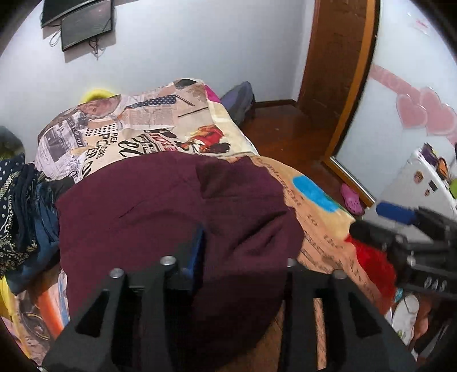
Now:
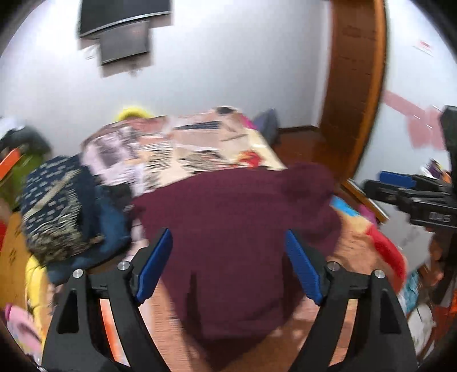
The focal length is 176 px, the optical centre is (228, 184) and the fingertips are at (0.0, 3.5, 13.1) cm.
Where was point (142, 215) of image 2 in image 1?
[60, 220]
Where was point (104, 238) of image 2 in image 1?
[37, 246]
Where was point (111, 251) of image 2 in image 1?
[46, 259]
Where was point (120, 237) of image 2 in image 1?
[51, 244]
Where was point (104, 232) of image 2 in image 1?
[37, 239]
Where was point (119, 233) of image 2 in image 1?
[50, 239]
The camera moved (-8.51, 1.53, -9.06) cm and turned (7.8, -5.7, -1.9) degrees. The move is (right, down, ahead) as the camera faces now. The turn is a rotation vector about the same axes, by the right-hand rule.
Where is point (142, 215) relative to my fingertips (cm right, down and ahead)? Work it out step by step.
Same point in image 1: (60, 220)
Lens distortion: too large to triangulate
Depth by eye ≈ 26.4 cm
Right of the camera ≈ -14.3 cm
Down from the camera ≈ 5.2 cm
Offset = (right, down, depth) − fingertips = (-14.3, 5.2, 26.4) − (0.0, 3.5, 13.1) = (-14.3, 1.7, 13.3) cm
Is that point where the fingertips would close? no
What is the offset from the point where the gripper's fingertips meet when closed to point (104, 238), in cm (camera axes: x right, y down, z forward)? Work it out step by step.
Same point in image 1: (37, 246)
Lens distortion: too large to triangulate
Depth by eye ≈ 24.9 cm
Right of the camera ≈ -22.5 cm
Down from the camera ≈ 9.7 cm
Offset = (right, down, depth) − fingertips = (-22.5, 9.7, 24.9) − (0.0, 3.5, 13.1) = (-22.5, 6.2, 11.8) cm
Is that point where the fingertips would close? no
